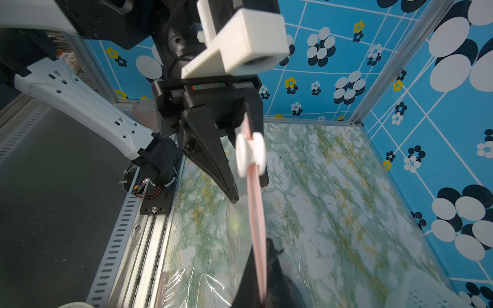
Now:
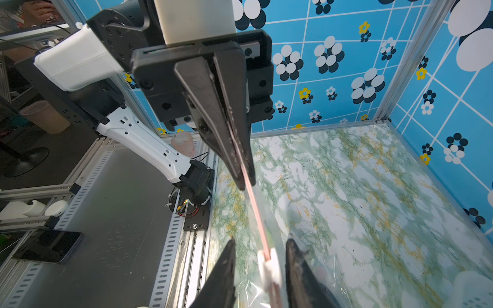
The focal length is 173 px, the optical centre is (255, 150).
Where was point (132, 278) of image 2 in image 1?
[65, 267]
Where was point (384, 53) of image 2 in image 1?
[371, 58]
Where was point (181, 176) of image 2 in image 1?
[140, 151]
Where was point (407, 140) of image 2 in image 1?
[375, 145]
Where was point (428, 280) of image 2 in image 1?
[378, 273]
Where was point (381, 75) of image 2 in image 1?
[364, 79]
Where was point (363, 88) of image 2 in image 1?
[345, 89]
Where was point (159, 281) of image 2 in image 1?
[103, 270]
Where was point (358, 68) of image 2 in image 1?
[345, 68]
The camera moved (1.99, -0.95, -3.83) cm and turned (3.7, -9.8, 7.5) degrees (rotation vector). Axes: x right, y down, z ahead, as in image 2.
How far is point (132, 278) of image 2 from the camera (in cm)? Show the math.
Match in image 1: (65, 267)
Lens distortion: small, but non-square pixels can throw off triangulation
Depth by eye ≈ 44.3 cm
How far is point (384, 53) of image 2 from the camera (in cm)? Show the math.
Match in image 1: (371, 58)
Lens distortion: small, but non-square pixels can throw off triangulation
Depth by eye ≈ 58.0 cm
